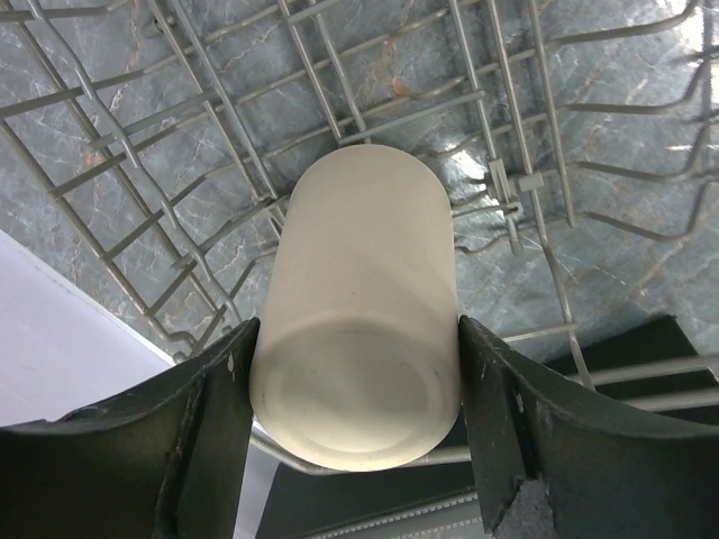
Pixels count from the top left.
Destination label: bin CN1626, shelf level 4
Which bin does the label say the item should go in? Bin CN1626
What's the camera depth reading for the tall beige cup near x=360, y=292 in cm? Format: JSON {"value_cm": 12.4}
What depth does the camera see point x=257, y=226 at in cm? Format: JSON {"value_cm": 26.5}
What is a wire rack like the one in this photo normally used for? Holding dishes or kitchenware
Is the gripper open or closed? The gripper is partly open, with its dark fingers on either side of a beige object.
Looking at this photo, is point x=483, y=291 farther from the camera than point x=361, y=398? Format: JSON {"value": true}
Compared with point x=290, y=412, is point x=603, y=65 closer to the camera? Format: JSON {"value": false}
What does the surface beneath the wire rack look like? It is a shiny grey surface with a marble-like pattern and some brownish veins.
